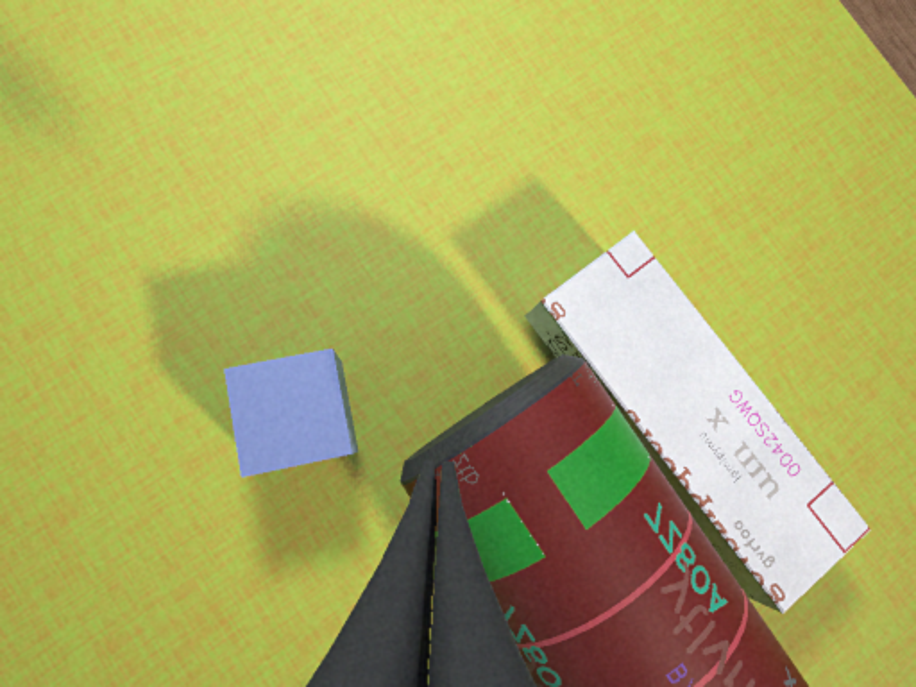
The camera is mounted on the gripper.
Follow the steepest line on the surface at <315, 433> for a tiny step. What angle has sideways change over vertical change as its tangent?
90°.

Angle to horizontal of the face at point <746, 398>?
0°.

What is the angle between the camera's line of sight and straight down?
11°.

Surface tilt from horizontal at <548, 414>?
14°.

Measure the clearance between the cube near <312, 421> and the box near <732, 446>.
68 millimetres.

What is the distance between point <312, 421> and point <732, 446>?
134 millimetres.

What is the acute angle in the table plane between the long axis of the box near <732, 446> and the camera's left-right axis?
53°.

